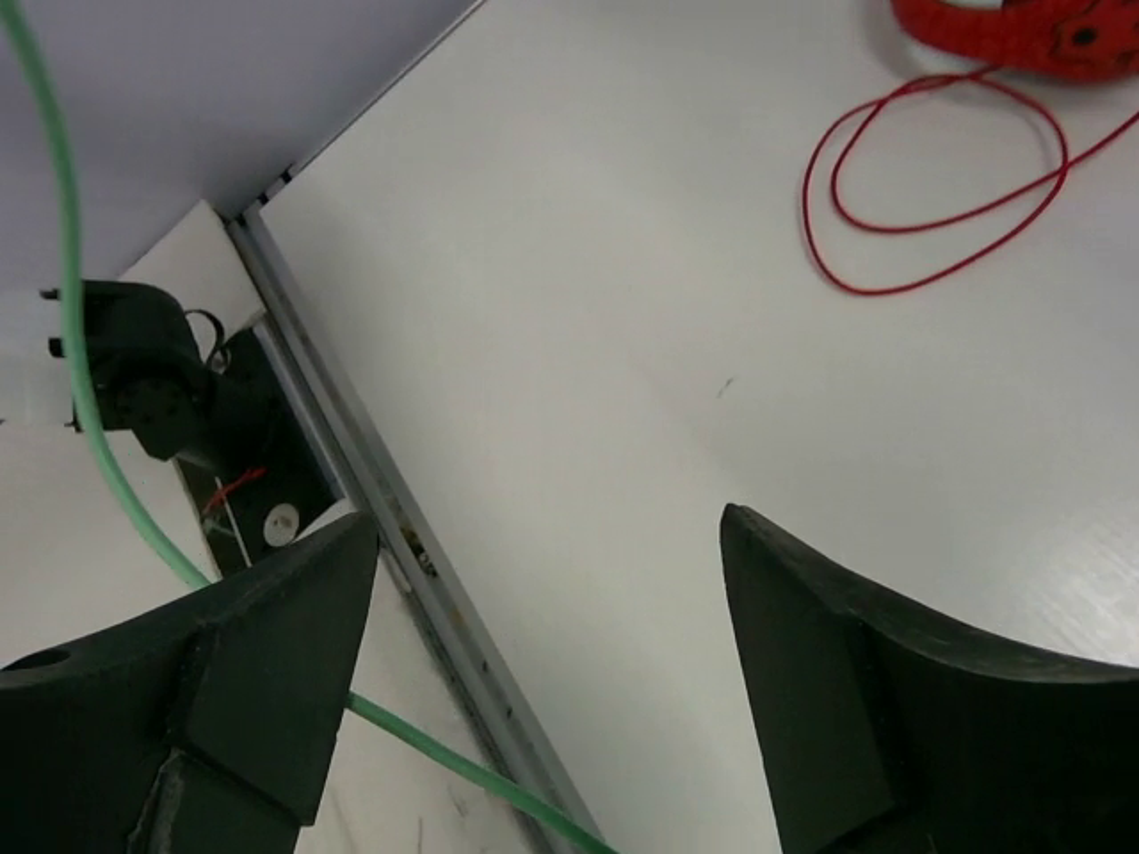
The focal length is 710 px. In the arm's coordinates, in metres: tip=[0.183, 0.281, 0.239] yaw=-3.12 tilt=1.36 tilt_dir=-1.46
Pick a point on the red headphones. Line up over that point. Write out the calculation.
Red headphones: at (1074, 40)
Spot straight below the gripper: (744, 663)
Offset right in the image ~ 0.197 m
Offset up in the image ~ 0.258 m
Image right, in the arm's axes = (cos(yaw), sin(yaw)) = (cos(-3.12), sin(-3.12)) = (-1.000, -0.022)
Image up, in the arm's axes = (-sin(yaw), cos(yaw)) = (0.022, -1.000)
Move = offset right * image right + offset up * image up = 0.197 * (-1.000, -0.022) + 0.258 * (0.022, -1.000) = (-0.191, -0.262) m
Goal = tip + move = (0.183, 0.281) + (-0.191, -0.262) = (-0.008, 0.019) m
Length of the move = sqrt((-0.191)**2 + (-0.262)**2) = 0.324 m
Lined up to begin with (within 0.02 m)? 0.324 >= 0.02, so no
